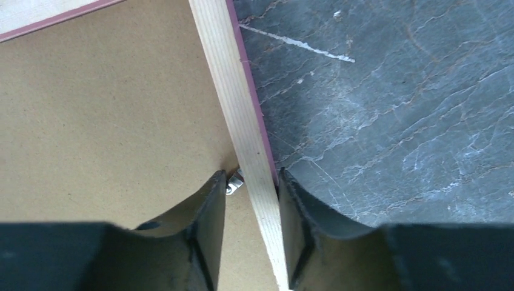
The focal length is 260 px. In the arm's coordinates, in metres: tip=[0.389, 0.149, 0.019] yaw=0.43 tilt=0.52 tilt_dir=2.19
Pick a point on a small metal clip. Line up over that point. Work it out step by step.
Small metal clip: pixel (236, 181)
Going straight down, the gripper lands at: (252, 175)
Gap right in the image ≈ -0.010 m
Gap up in the image ≈ -0.007 m
Image right, in the arm's axes = (cos(yaw), sin(yaw)) = (cos(0.43), sin(0.43)) = (0.909, 0.417)
Image up, in the arm's axes = (-sin(yaw), cos(yaw)) = (-0.417, 0.909)
Move = gap right × image right + gap up × image up = -0.010 × (0.909, 0.417) + (-0.007) × (-0.417, 0.909) = (-0.006, -0.011) m
Goal = tip + move = (0.389, 0.149) + (-0.006, -0.011) = (0.383, 0.138) m
Distance to move = √((-0.006)² + (-0.011)²) = 0.013 m
Already lined up (within 0.02 m)? 0.013 < 0.02, so yes
